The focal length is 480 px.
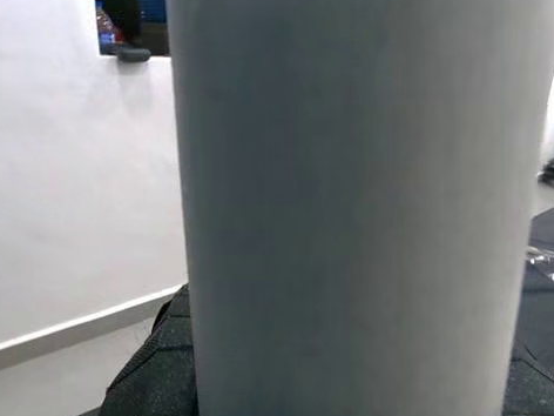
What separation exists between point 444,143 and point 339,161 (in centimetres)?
1.2

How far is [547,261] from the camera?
0.538 metres

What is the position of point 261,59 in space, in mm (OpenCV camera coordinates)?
(-2, -16, 52)

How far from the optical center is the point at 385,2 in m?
0.049

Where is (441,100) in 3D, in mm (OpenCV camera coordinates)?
(18, -11, 52)

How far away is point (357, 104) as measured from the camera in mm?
51

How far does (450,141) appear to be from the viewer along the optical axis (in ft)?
0.172

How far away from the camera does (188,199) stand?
6.1cm

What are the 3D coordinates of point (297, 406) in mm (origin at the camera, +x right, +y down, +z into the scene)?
(2, 23, 54)

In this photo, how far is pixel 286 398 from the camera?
0.054m

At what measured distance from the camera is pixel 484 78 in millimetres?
52

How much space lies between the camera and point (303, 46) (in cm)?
5.1

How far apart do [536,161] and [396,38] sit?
2.5 centimetres

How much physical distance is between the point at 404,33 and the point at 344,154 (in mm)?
14

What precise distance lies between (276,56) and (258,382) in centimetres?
3.7

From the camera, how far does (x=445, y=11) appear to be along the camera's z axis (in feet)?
0.164

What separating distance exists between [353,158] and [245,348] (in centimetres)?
2.5
